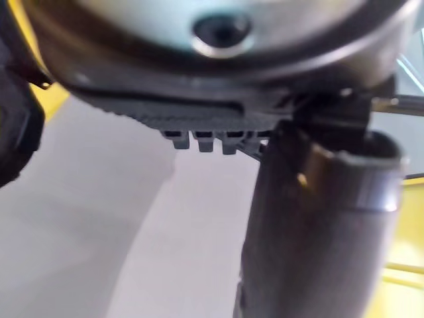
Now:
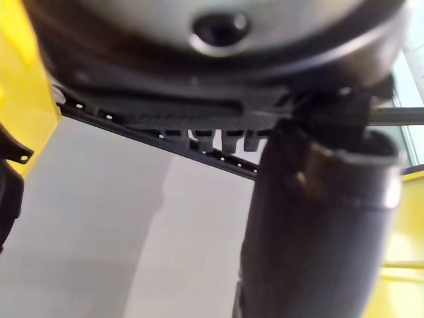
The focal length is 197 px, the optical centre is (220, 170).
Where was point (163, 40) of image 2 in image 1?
moved
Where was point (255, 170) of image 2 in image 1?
hidden
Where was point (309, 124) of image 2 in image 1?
on the gripper
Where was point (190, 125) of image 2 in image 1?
on the gripper
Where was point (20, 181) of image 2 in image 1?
[40, 113]
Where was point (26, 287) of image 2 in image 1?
[40, 232]
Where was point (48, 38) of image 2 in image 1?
on the gripper
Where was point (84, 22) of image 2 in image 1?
on the gripper
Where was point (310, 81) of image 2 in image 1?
on the gripper
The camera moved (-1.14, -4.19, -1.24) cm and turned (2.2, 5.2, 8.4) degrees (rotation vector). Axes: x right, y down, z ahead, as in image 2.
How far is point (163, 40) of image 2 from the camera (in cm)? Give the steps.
In image 1: it moved, so can't triangulate
Estimated depth ≈ 4.7 cm
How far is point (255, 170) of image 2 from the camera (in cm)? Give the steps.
In image 1: hidden, so can't triangulate
Estimated depth ≈ 52.9 cm
